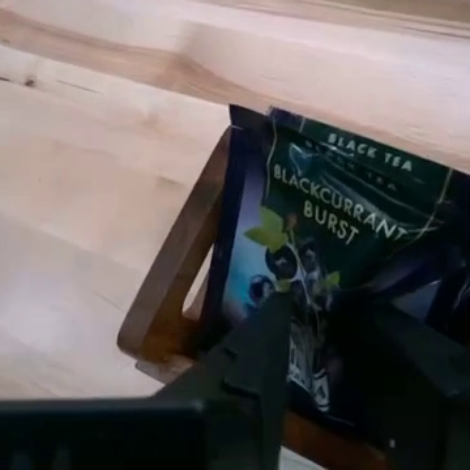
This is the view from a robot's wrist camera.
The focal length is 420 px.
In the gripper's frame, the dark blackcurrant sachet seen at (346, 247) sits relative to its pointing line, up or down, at 2.0 cm up.
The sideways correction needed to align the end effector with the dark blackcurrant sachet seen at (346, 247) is 0.3 cm right.
